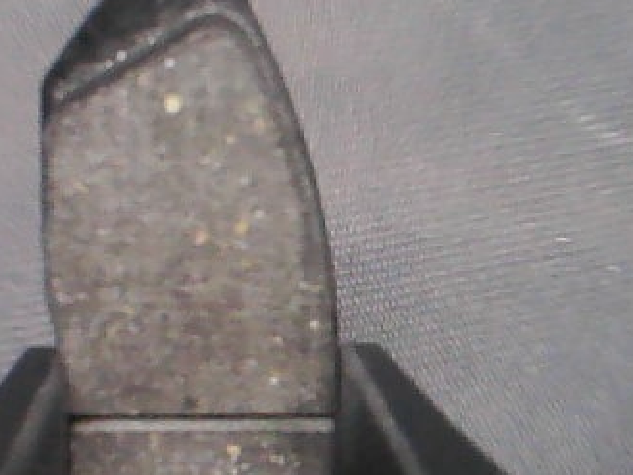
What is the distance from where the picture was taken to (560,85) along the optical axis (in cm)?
25.5

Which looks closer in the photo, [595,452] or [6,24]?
[6,24]

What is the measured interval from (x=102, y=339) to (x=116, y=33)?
37 millimetres

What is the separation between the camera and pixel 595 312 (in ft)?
0.823

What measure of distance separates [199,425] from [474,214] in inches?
5.66

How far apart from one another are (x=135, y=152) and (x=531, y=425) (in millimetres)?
162

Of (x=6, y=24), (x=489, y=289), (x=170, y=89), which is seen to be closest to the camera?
(x=170, y=89)

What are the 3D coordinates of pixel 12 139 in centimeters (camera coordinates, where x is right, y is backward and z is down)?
(-7.0, -21.2, -2.2)

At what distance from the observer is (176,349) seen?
0.374 feet

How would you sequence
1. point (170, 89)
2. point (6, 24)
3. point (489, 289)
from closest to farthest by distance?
point (170, 89)
point (6, 24)
point (489, 289)

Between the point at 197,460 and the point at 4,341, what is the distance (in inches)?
4.35

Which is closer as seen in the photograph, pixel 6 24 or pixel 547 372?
pixel 6 24

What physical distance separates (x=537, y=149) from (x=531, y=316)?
4.3 cm

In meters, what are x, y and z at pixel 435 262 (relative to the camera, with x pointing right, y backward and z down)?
(0.029, -0.241, 0.006)

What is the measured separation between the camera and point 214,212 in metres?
0.112

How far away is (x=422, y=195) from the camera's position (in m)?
0.242

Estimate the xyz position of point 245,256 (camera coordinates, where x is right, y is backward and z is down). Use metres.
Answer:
(-0.009, -0.113, 0.002)

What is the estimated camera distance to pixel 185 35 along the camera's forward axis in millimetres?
106

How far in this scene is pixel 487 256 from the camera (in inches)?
9.63

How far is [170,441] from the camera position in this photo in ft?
0.376

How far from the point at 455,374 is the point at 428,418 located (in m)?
0.137

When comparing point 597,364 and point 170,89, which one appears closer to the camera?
point 170,89

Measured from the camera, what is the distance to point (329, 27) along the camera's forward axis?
240 mm
